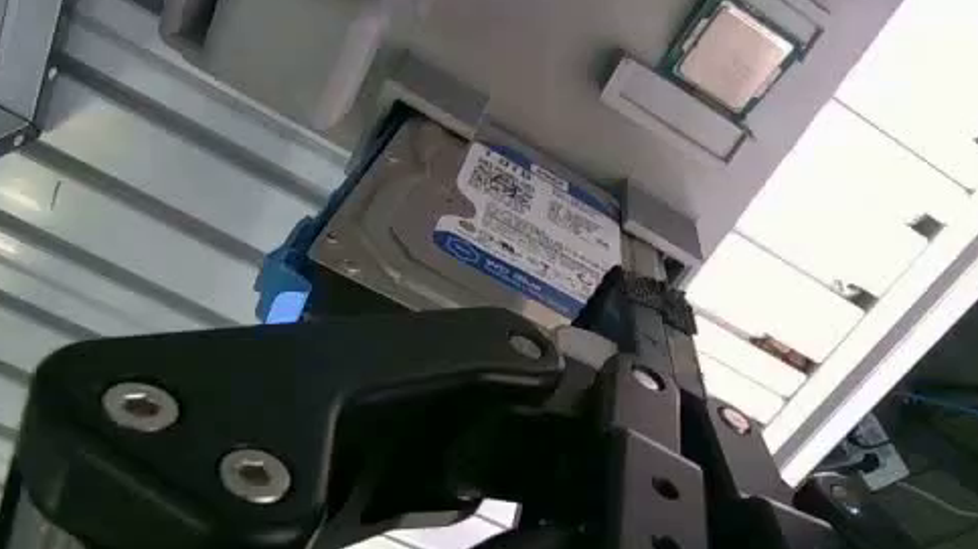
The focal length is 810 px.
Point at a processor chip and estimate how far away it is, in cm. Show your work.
Position in the image: (734, 57)
Opposite edges: (693, 31), (771, 83)
Size in the image = √((771 − 693)² + (83 − 31)²) = 94 px
Physical size ≈ 3.3 cm
Distance from the camera = focal length × physical size / size in the image = 810 × 3.3 / 94 = 28.4 cm
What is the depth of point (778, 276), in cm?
34.6
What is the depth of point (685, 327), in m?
0.154
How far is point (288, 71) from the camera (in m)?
0.162
